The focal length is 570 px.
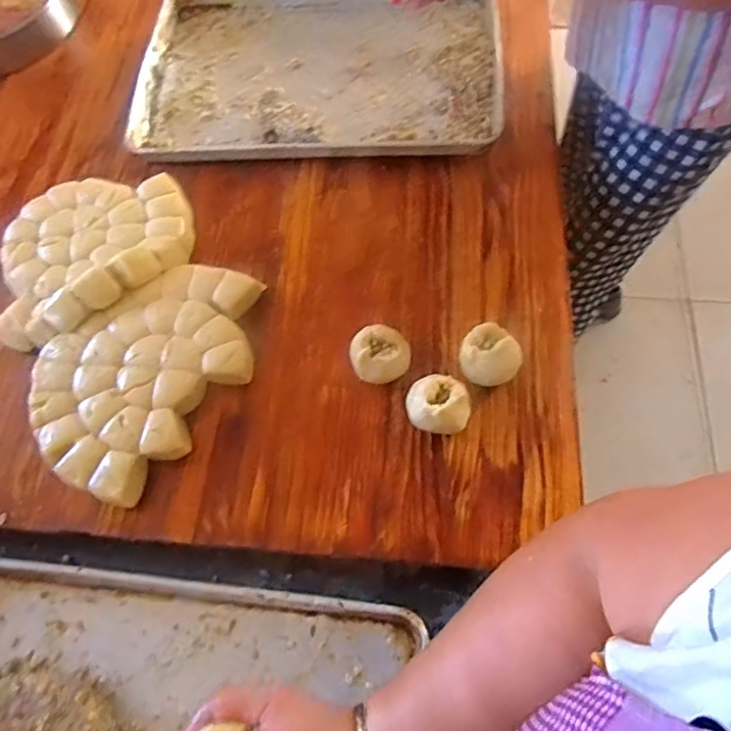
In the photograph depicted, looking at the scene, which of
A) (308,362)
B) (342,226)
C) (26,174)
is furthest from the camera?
(26,174)

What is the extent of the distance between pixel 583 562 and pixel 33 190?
3.298 ft

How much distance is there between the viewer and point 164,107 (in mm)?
989

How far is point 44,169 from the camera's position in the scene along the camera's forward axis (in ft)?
3.208

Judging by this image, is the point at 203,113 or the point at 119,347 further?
the point at 203,113

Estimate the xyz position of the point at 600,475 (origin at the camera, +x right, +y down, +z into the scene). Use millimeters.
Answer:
(564, 256, 1367)

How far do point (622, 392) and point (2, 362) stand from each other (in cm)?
135.6

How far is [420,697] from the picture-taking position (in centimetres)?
38.4

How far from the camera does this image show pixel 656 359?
1522mm

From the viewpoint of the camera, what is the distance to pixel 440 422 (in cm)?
67.3

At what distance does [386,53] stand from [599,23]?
15.62 inches

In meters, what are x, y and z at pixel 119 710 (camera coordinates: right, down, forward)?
(-0.271, 0.379, 0.673)

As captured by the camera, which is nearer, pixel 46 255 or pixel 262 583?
pixel 262 583

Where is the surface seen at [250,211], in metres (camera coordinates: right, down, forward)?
(-0.178, -0.244, 0.891)

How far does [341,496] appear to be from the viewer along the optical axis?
2.303 ft

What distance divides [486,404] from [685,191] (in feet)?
1.650

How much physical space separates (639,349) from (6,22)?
5.308 ft

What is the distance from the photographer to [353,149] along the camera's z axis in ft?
2.906

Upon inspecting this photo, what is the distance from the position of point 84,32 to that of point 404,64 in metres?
0.644

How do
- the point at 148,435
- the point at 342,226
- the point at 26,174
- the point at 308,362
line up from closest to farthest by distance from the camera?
the point at 148,435
the point at 308,362
the point at 342,226
the point at 26,174

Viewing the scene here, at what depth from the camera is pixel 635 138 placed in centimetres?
82.7

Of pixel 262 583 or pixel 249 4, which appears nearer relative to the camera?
pixel 262 583

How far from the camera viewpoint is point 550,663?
35.2 centimetres
